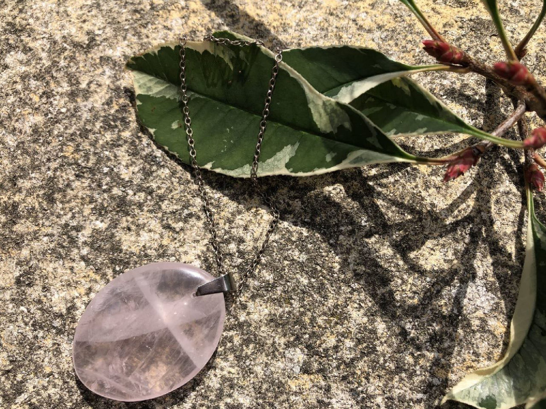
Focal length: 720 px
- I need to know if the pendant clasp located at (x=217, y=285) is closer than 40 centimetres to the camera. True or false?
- True
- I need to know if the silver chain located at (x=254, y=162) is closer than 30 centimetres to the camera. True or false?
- True
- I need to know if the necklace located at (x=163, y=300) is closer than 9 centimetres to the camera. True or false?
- False
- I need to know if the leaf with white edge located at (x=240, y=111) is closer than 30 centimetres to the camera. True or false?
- True
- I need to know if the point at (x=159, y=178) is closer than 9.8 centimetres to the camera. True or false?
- False
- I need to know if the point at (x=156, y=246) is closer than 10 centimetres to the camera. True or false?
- False
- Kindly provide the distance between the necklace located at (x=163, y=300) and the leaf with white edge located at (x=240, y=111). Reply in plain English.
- 5.6 centimetres or so.
